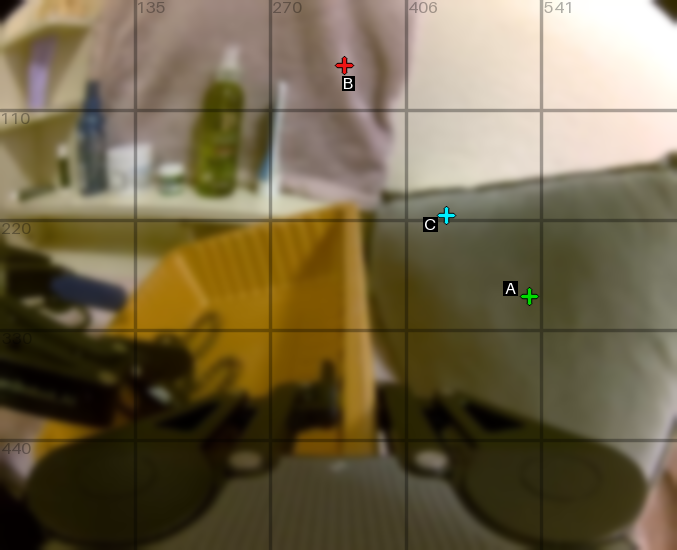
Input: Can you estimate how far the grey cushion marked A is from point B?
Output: About 307 mm.
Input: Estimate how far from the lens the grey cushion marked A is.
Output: About 191 mm.
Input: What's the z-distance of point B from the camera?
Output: About 295 mm.
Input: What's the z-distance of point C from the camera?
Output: About 278 mm.
